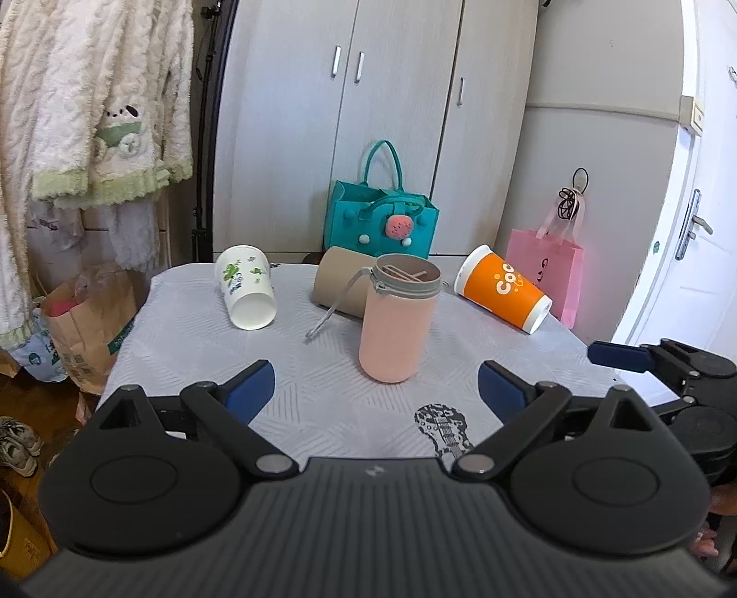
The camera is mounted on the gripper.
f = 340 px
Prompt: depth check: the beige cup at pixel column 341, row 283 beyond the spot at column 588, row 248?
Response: No

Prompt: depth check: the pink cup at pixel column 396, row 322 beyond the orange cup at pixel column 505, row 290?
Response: No

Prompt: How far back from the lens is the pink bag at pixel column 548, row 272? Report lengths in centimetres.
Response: 95.6 centimetres

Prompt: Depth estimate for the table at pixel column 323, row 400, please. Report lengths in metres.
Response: 0.282 metres

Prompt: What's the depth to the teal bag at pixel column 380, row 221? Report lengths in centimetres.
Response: 87.6 centimetres

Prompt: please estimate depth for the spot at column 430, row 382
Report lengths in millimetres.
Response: 327 millimetres

